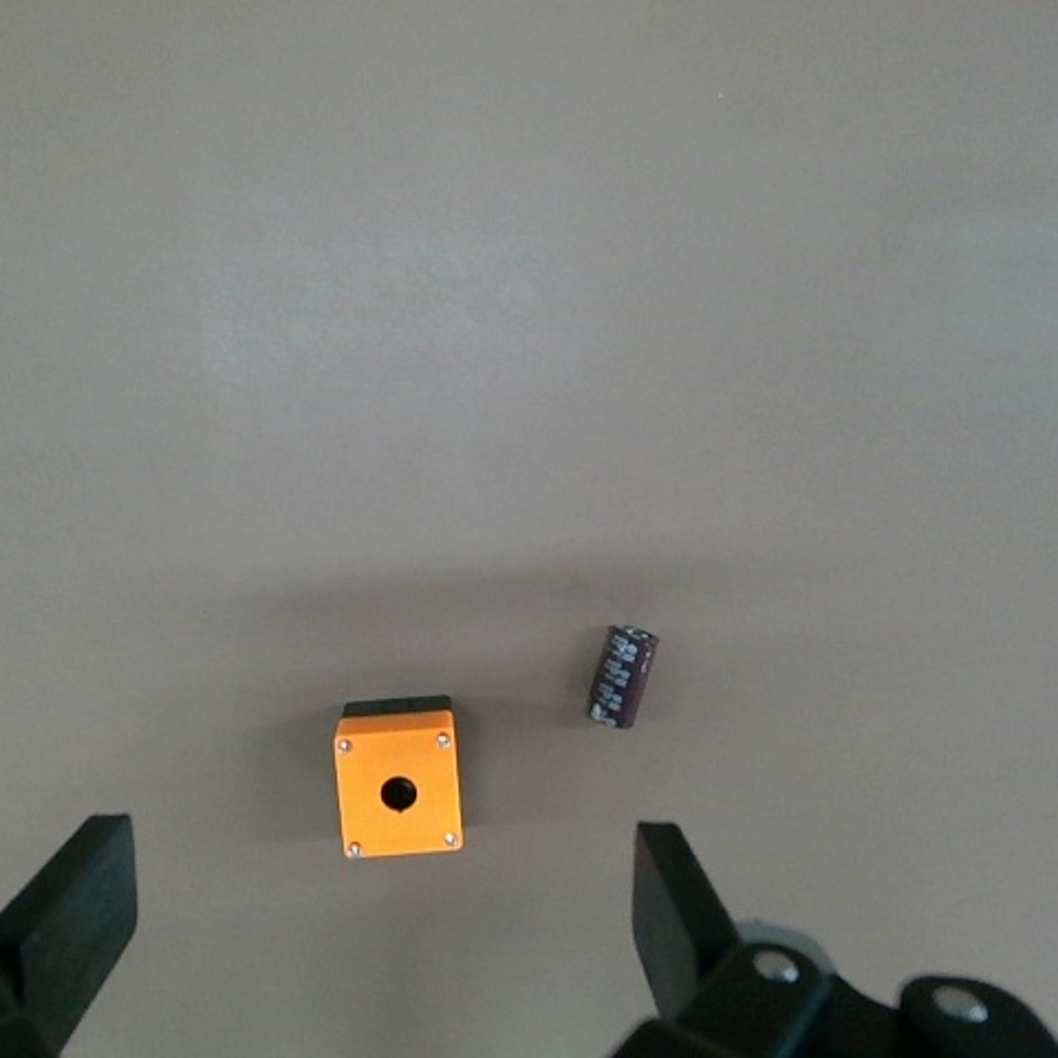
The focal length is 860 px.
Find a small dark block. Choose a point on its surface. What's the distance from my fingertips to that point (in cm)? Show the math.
Where the fingertips would meet: at (392, 843), depth ≈ 16.4 cm
Small dark block: at (622, 675), depth ≈ 54.1 cm
Ahead = object depth − fingertip depth = 54.1 − 16.4 = 37.7 cm
Right of the fingertips ≈ 12.1 cm
Down from the fingertips ≈ 3.1 cm
Straight-line distance = √(ahead² + right² + down²) = √(37.7² + 12.1² + 3.1²) = 39.7 cm
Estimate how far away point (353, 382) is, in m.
0.54
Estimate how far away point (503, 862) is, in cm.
58.5
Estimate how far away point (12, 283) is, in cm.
52.3
